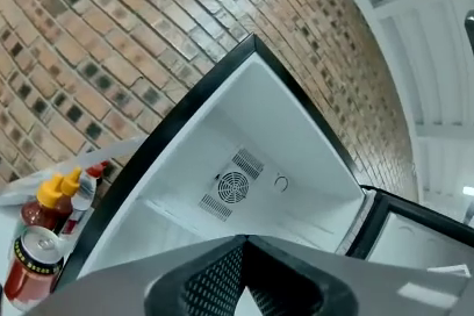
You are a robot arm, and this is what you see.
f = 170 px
the round fan vent width across (millimetres): 75
the round fan vent distance from lens (millimetres): 432
